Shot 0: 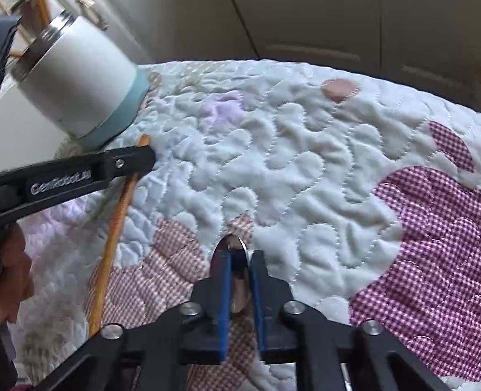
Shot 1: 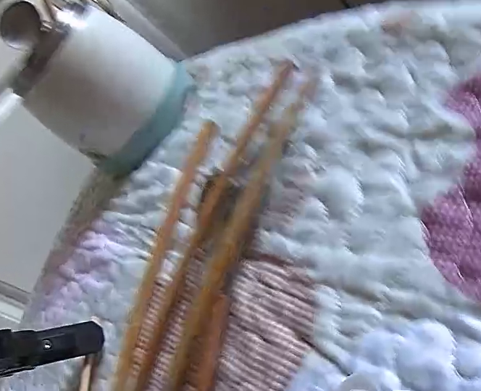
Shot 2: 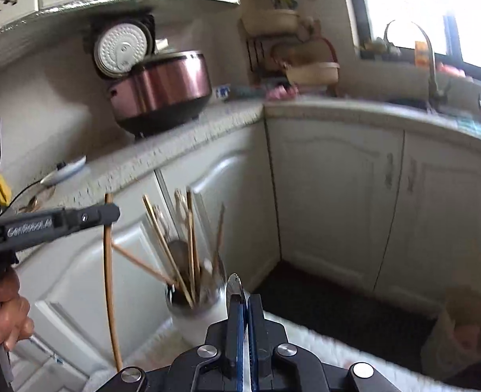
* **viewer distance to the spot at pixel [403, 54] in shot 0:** 52.8 cm
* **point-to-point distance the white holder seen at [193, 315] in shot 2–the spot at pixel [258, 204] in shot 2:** 63.3 cm
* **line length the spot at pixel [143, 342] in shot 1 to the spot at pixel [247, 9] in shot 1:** 68.9 cm
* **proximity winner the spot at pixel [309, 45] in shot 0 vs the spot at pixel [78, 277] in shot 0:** the spot at pixel [78, 277] in shot 0
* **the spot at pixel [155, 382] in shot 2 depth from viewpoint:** 5.7 cm
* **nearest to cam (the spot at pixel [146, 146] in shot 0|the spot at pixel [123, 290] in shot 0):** the spot at pixel [123, 290] in shot 0
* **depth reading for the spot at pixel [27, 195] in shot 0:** 7.1 cm
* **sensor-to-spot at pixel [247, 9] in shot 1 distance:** 77.8 cm
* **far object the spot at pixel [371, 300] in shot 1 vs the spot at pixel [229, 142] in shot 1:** the spot at pixel [229, 142] in shot 1
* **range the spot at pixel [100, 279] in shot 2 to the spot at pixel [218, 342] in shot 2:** 49.1 cm
